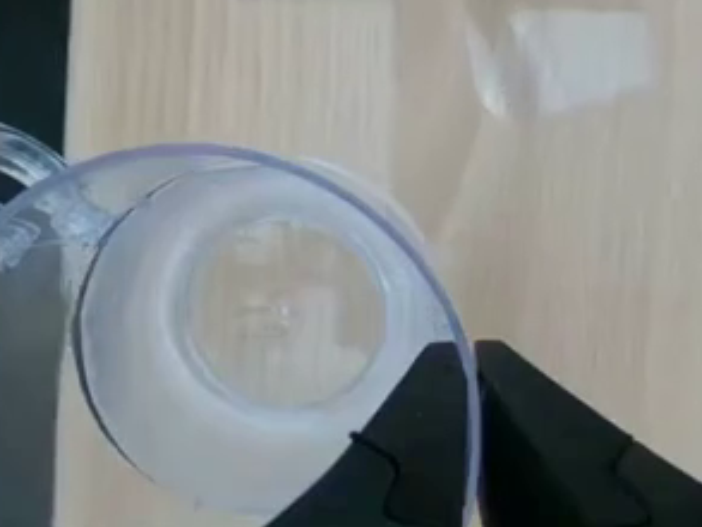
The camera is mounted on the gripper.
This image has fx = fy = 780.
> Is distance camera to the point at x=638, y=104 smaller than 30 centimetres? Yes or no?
Yes.
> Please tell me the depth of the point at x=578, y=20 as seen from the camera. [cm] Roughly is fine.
Approx. 21 centimetres.
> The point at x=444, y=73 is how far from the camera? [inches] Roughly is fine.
Approx. 8 inches.
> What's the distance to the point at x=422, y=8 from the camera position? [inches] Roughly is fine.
Approx. 8 inches.
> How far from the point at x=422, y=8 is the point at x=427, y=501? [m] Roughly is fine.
Approx. 0.18 metres.
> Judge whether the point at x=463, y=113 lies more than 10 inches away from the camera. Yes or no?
No.
